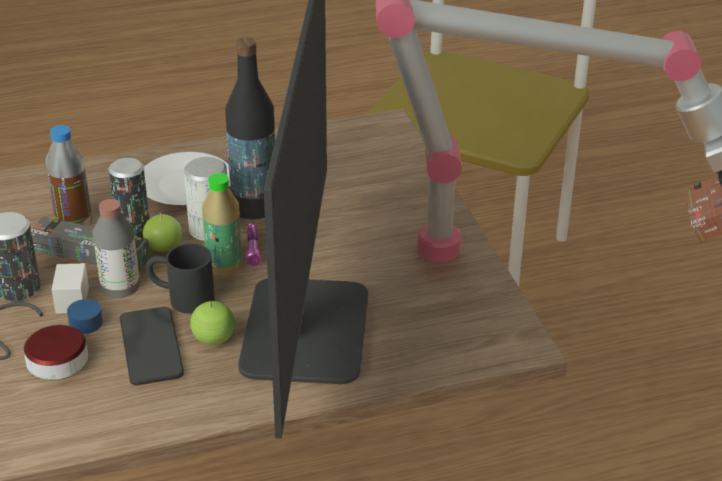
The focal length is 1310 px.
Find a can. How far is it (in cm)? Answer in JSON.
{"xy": [56, 352], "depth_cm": 179.2}
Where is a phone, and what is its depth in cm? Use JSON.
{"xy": [151, 346], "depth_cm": 184.5}
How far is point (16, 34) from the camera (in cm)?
433.3
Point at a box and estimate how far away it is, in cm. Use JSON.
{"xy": [69, 285], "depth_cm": 189.2}
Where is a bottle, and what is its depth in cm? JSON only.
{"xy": [68, 179], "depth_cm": 201.9}
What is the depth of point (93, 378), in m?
1.802
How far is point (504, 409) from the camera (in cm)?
291.6
